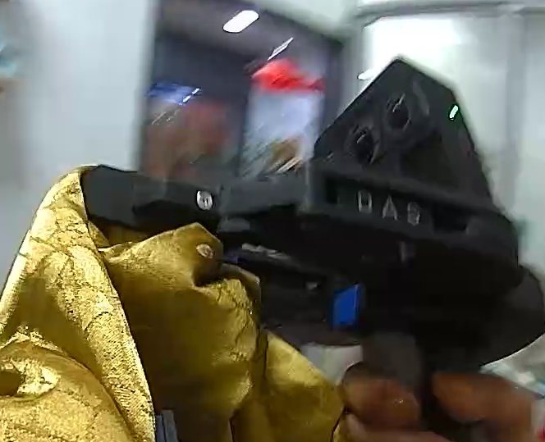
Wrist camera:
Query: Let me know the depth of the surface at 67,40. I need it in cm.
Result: The camera is 153.5 cm from the surface at 67,40.
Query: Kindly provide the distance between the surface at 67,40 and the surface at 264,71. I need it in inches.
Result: Roughly 33.9 in.
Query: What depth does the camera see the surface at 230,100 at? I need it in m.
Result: Roughly 2.018 m from the viewpoint.
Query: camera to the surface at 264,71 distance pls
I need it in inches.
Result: Depth: 83.2 in.
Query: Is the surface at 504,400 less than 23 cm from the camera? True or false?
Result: True.
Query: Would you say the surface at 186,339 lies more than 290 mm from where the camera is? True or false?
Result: False.
